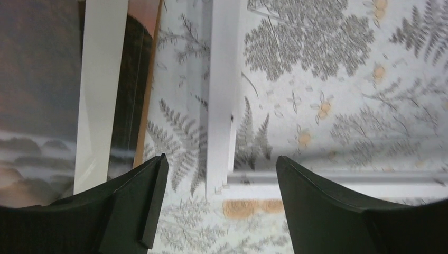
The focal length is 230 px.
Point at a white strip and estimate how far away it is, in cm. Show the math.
Location: (106, 11)
Edge pixels: (80, 95), (115, 98)
Size in the image = √((115 − 80)² + (98 − 95)²) = 35 px
Physical size ≈ 2.5 cm
Distance from the camera = focal length × physical size / size in the image = 230 × 2.5 / 35 = 16.4 cm
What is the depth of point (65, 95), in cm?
16.7
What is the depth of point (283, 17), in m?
0.179
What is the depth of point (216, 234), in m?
0.257
